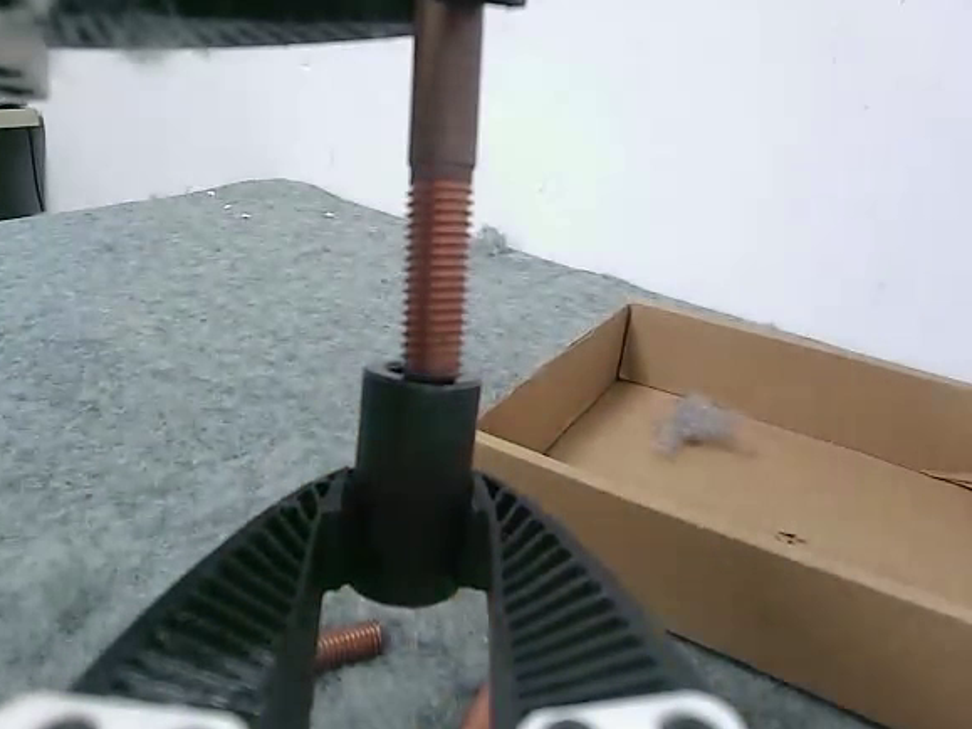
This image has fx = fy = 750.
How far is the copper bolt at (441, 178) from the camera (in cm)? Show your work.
Physical span ≈ 5.0 cm
Edge pixels: (433, 380), (449, 4)
Span in the image = √((449 - 433)² + (380 - 4)²) = 376 px
Depth = focal length × physical span / span in the image = 750 × 5.0 / 376 = 10.0 cm
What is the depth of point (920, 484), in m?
0.296
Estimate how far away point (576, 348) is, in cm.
30.2
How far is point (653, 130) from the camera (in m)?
0.449
